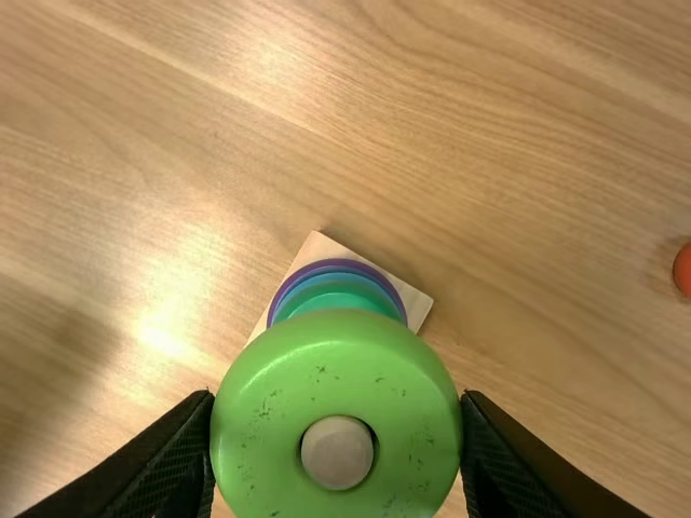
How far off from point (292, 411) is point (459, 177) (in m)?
0.22

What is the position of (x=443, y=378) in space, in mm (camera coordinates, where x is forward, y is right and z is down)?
(84, 21, 24)

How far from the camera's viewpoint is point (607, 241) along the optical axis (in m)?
0.26

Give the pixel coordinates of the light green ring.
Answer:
(336,371)

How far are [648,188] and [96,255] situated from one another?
1.156 feet

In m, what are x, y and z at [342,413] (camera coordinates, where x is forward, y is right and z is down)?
(0.081, 0.001, 0.030)

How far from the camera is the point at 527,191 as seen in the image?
10.34 inches

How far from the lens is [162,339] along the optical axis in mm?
266

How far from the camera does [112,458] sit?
0.06 metres

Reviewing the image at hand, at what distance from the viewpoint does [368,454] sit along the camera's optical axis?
0.08 meters

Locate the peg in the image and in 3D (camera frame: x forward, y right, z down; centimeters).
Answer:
(336, 453), at (8.0, 0.0, 3.7)

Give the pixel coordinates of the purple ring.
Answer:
(336, 262)

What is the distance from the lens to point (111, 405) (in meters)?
0.27

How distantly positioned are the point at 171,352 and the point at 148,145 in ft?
0.43

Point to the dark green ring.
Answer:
(338, 295)

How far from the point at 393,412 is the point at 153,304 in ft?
0.74

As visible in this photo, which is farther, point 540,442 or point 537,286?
point 537,286

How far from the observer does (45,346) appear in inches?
10.46

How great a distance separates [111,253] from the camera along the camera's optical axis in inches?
10.42

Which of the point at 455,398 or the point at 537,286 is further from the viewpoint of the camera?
the point at 537,286
